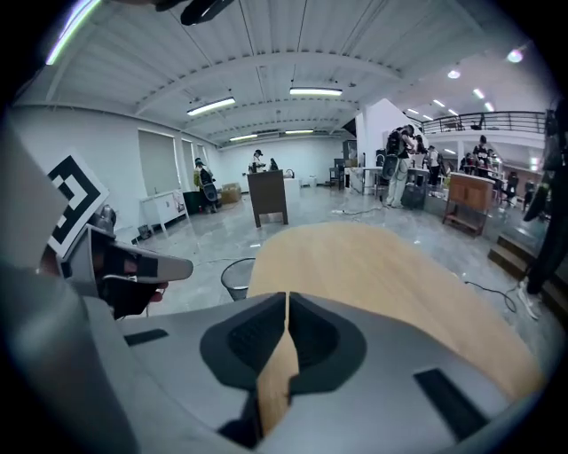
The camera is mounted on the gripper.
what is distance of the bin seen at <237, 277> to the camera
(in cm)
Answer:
About 69.9 centimeters.
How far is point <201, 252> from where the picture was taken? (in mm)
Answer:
About 1317 millimeters.
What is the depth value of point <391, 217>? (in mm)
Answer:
About 1724 millimeters.
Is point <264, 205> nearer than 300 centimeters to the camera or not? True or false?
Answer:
True.
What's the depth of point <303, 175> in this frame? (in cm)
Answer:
About 526.1 centimeters.
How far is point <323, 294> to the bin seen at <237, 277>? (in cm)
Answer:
About 59.6 centimeters.
